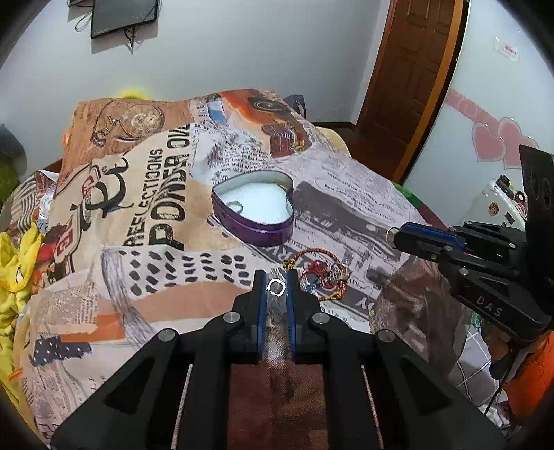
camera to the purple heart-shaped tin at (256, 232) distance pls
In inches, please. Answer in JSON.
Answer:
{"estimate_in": 8.5}
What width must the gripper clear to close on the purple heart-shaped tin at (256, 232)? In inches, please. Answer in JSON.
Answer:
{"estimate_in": 3.6}
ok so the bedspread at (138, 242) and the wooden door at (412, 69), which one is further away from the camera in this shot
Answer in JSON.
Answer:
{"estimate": "wooden door"}
